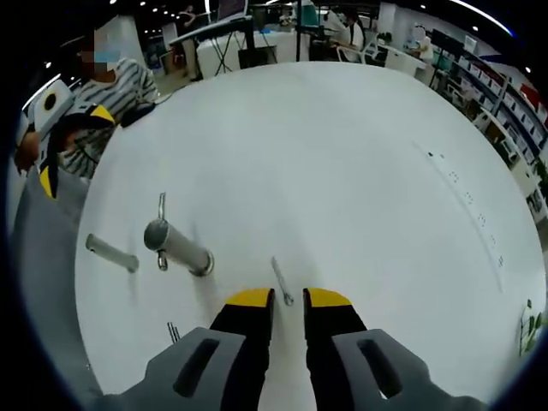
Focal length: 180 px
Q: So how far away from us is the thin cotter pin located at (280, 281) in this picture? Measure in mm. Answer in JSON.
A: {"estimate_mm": 131}
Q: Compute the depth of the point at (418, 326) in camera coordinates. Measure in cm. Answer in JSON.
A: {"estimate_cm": 10.0}
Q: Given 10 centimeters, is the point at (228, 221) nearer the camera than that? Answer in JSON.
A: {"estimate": false}
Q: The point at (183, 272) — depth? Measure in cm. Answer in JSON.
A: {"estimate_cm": 13.3}
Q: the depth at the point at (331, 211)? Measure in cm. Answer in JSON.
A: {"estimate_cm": 16.2}
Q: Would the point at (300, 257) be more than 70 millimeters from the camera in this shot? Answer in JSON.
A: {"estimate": true}
